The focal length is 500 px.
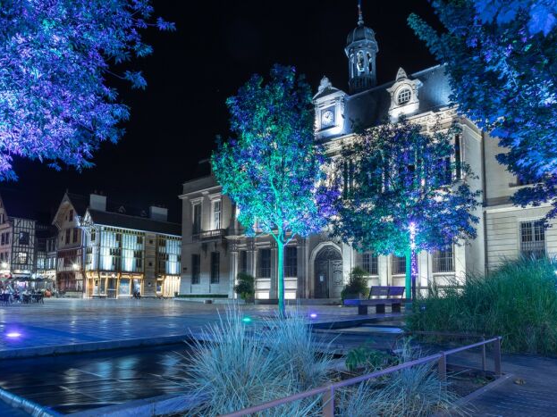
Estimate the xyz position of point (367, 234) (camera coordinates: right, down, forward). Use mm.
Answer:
(3685, 1079, 20774)

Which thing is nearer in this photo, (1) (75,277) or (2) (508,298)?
(2) (508,298)

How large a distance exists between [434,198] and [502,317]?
12.5 meters

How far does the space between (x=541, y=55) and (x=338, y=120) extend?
27114mm

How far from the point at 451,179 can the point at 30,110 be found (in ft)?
54.3

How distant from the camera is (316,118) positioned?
36421 millimetres

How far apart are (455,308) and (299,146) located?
402 inches

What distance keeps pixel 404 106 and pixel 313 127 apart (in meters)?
13.8

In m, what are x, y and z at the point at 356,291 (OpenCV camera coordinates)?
(4.52, 4.83, 29.02)

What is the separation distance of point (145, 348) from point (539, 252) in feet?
72.3

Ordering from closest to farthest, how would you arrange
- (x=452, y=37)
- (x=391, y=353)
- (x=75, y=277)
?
(x=391, y=353), (x=452, y=37), (x=75, y=277)

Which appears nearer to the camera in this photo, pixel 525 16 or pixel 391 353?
pixel 391 353

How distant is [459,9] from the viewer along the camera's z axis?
1000 cm

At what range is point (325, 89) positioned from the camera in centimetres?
3582

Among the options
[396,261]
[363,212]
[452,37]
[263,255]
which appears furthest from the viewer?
[263,255]

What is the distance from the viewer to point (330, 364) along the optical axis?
586cm

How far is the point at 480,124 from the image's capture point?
10847 millimetres

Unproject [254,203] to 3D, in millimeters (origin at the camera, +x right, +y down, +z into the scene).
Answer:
(-887, -197, 18381)

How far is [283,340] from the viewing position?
205 inches

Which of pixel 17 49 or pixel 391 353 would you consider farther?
pixel 17 49

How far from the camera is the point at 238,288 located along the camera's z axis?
35.5 metres

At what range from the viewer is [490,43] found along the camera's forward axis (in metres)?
9.05

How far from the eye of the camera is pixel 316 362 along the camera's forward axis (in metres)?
5.40
